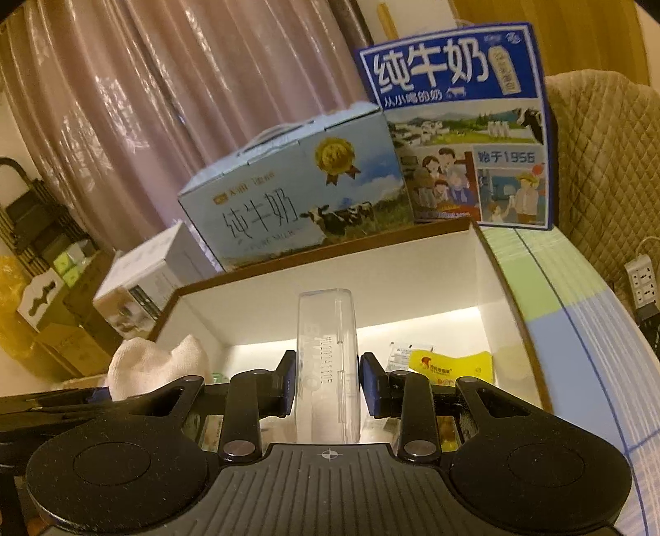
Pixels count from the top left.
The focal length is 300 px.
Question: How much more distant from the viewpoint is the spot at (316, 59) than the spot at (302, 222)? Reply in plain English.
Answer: Just about 559 mm.

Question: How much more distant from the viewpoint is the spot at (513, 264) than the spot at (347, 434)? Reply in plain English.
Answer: Just about 224 mm.

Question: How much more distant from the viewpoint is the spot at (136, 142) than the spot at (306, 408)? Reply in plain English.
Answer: Just about 970 mm.

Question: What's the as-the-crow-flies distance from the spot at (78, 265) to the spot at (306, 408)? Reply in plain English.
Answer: I get 1379 mm.

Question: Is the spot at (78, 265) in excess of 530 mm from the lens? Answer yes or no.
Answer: Yes

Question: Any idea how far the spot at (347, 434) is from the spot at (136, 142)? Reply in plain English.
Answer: I get 1495 mm.

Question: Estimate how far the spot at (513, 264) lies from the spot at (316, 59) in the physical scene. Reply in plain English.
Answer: Approximately 1073 mm.

